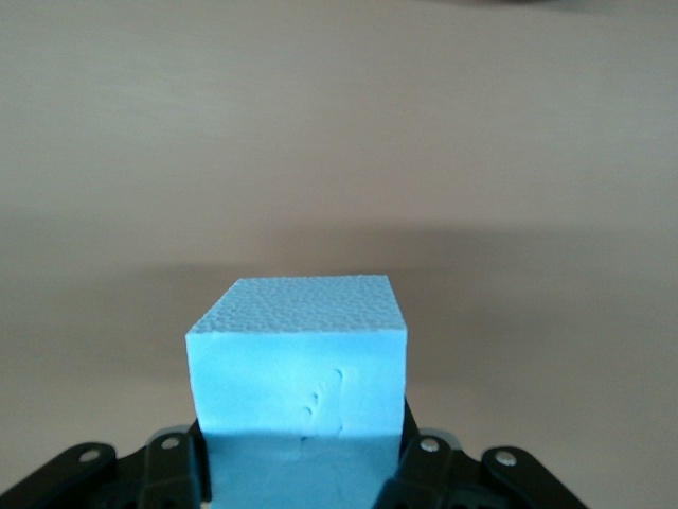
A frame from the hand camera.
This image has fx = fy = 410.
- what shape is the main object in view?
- It's a boxy block with flat faces and straight edges, roughly a cube.
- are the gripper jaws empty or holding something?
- They're holding something, a light blue block.
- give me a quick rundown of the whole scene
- A light blue block with a textured top sits between two black gripper fingers at the bottom of the frame. Behind it is a plain grey-beige surface with soft shadows, and nothing else is clearly visible apart from a dark patch at the top edge.
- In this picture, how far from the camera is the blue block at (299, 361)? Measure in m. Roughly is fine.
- 0.11 meters.
